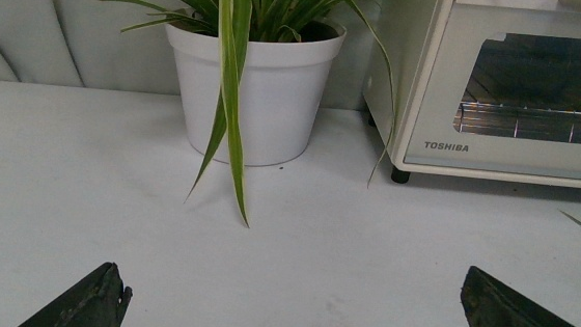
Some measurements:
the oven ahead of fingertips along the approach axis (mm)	260
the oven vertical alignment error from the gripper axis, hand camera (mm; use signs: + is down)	-19
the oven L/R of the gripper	right
